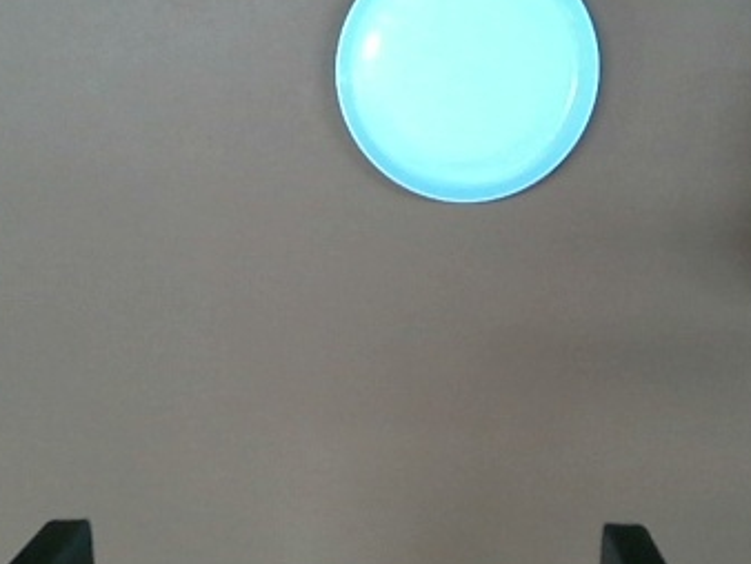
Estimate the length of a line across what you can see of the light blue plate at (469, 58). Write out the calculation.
Real size: about 18.5 cm
Edges: (336, 68), (598, 68)
Size in pixels = 598 - 336 = 262 px
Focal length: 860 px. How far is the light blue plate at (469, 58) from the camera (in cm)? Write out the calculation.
Depth = focal length * real size / size in pixels = 860 * 18.5 / 262 = 60.7 cm
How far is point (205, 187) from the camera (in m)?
0.648
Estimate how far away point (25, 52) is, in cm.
63.7
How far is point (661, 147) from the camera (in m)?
0.629
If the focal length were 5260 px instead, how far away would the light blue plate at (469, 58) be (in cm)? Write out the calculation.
Depth = focal length * real size / size in pixels = 5260 * 18.5 / 262 = 371.4 cm
